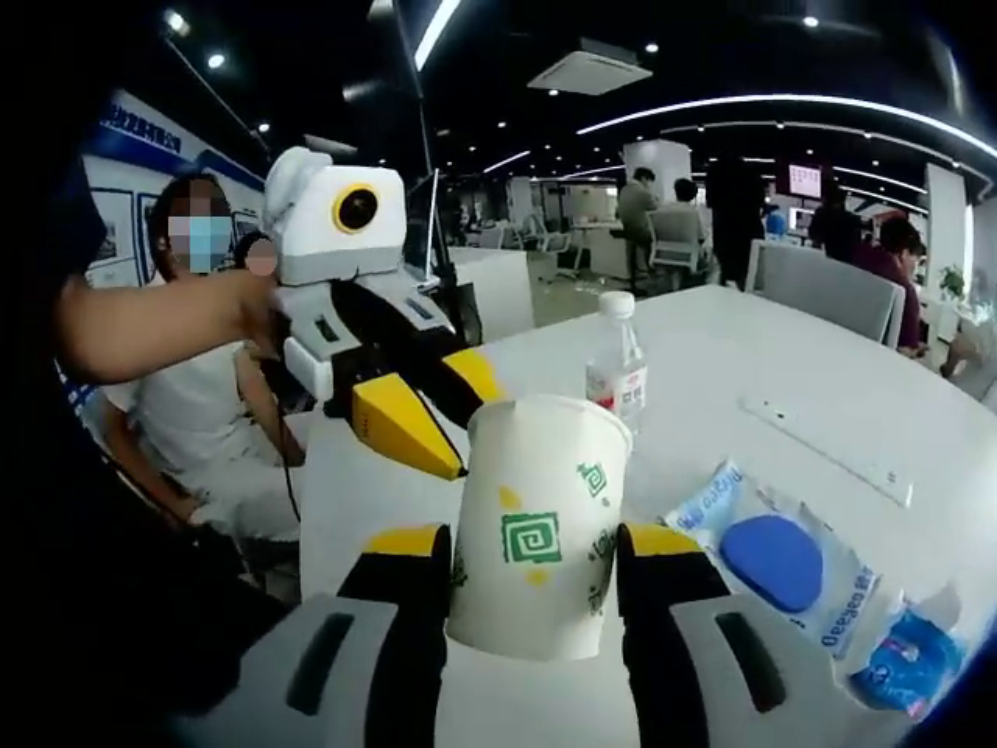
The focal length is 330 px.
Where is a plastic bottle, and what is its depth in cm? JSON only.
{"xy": [617, 370], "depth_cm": 29.8}
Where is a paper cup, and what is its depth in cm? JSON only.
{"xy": [535, 549], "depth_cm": 8.3}
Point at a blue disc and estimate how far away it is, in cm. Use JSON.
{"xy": [773, 557], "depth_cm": 18.7}
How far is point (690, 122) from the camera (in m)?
3.415
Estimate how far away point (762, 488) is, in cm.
25.0
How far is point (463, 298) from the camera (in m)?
2.024
